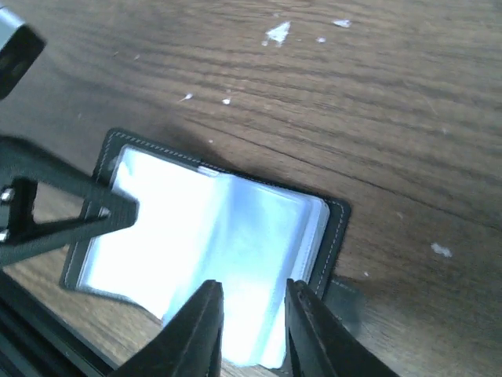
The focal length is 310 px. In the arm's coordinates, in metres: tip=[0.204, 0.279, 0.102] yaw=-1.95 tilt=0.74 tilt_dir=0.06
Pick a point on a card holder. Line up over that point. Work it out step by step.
Card holder: at (119, 139)
Where the gripper would land: (309, 279)
Offset right in the picture: about -0.113 m
Offset up in the picture: about 0.087 m
Picture right, in the arm's axes = (cos(yaw), sin(yaw)) = (cos(-1.95), sin(-1.95)) = (-0.370, -0.929)
Picture up, in the arm's axes = (-sin(yaw), cos(yaw)) = (0.929, -0.370)
Move = offset right * picture right + offset up * picture up = -0.113 * (-0.370, -0.929) + 0.087 * (0.929, -0.370) = (0.123, 0.073) m
New position = tip + move = (0.204, 0.279) + (0.123, 0.073) = (0.327, 0.352) m
Distance to move = sqrt(0.123^2 + 0.073^2) = 0.143 m
Lined up before the move (within 0.02 m)? 0.143 >= 0.02, so no
